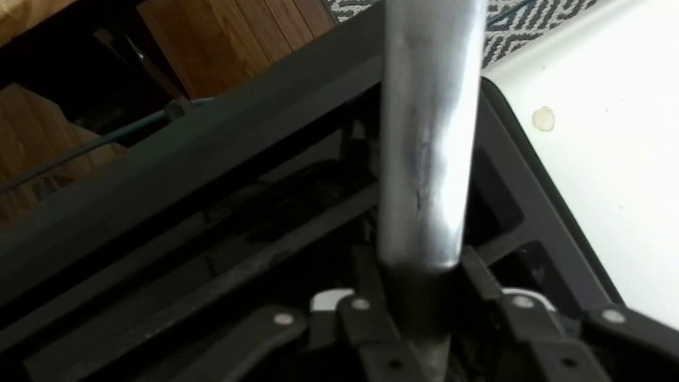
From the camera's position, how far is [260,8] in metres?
1.300

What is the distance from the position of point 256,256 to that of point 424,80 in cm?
13.5

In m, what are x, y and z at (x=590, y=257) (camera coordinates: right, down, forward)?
(0.131, 0.035, 0.285)

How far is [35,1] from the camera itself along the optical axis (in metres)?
0.348

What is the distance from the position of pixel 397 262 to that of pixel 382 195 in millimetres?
20

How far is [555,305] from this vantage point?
25.5 cm

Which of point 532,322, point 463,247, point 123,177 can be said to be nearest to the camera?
point 532,322

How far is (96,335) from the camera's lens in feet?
0.899

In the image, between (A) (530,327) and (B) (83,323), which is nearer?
(A) (530,327)

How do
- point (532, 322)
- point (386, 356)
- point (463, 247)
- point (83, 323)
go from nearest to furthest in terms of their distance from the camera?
point (386, 356)
point (532, 322)
point (463, 247)
point (83, 323)

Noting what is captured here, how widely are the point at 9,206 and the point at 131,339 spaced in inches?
48.11

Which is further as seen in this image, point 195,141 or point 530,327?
point 195,141

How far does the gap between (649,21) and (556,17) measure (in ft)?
3.659

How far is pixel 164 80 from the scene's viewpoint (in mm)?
703

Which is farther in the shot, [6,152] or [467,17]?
[6,152]

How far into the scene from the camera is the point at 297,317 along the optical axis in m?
0.117

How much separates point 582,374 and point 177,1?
1.374 metres

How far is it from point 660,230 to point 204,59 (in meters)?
1.165

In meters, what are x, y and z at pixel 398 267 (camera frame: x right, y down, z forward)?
(0.017, 0.022, 0.151)

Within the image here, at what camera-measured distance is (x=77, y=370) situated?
0.768 feet

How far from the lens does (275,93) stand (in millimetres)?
254

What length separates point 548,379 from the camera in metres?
0.092

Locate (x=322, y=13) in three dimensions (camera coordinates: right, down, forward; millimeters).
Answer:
(-43, -426, 1301)
